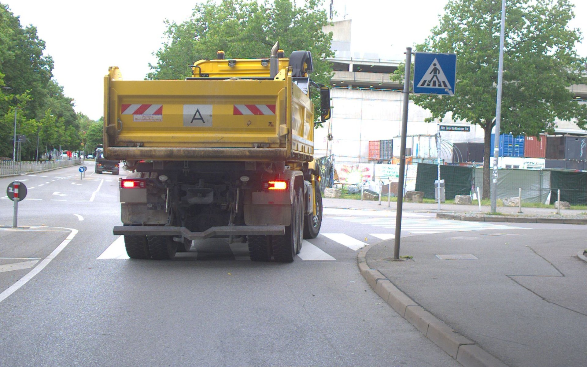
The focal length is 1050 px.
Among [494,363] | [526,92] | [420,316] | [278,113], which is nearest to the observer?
[494,363]

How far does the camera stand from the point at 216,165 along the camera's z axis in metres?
14.5

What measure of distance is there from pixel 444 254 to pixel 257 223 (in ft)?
10.9

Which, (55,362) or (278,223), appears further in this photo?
(278,223)

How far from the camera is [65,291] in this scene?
11662 mm

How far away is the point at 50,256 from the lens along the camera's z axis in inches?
618

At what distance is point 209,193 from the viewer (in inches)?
558

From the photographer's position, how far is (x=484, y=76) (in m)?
45.1

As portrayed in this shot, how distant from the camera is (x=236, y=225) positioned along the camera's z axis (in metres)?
15.1

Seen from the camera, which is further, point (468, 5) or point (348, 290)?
point (468, 5)

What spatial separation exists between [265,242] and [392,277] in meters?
2.89

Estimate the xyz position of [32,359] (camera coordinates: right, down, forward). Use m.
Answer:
(-1.93, 1.33, 7.79)

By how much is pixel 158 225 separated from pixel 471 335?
7310mm

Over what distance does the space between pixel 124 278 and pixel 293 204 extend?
2689 millimetres

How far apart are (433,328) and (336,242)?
1044cm

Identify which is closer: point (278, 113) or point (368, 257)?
point (278, 113)

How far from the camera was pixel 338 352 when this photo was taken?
8.12 meters

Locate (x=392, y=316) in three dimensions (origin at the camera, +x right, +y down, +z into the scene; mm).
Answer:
(954, 1287, 9956)

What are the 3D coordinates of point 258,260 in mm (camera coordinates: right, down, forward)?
(-494, 1177, 15451)

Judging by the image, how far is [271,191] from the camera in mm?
14573

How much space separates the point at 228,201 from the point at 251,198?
363 millimetres

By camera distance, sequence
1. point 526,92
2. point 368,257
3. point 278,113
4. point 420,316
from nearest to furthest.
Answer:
point 420,316 → point 278,113 → point 368,257 → point 526,92

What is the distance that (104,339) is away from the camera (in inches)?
338
